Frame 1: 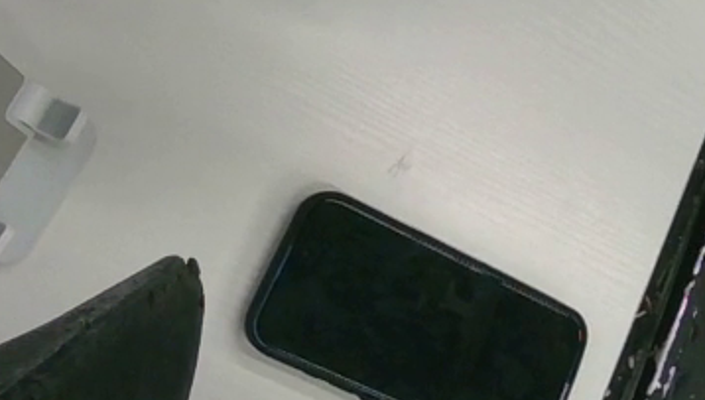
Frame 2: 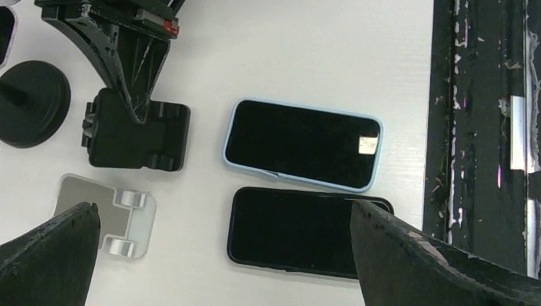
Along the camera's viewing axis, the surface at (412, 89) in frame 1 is 15.6 inches out.
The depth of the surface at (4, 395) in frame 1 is 3.6 inches.
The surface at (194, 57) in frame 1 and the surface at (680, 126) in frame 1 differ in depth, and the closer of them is the surface at (194, 57) in frame 1.
